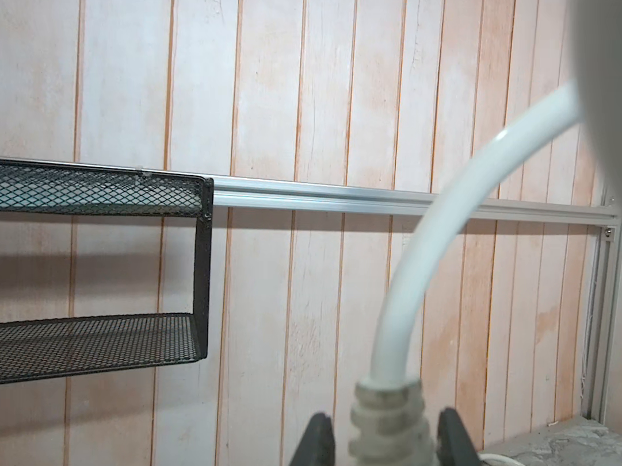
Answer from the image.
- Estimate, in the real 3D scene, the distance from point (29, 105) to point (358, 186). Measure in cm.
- My estimate is 33.5 cm.
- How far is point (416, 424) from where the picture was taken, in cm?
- I'd estimate 7.4 cm.
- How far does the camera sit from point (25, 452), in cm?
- About 44.1 cm.
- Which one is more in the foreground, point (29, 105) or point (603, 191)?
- The nearer one is point (29, 105).
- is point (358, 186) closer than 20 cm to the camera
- No.
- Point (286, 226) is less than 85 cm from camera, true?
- Yes.
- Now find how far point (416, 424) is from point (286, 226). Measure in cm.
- ~42.5 cm
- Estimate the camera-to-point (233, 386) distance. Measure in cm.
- That's 49.5 cm.
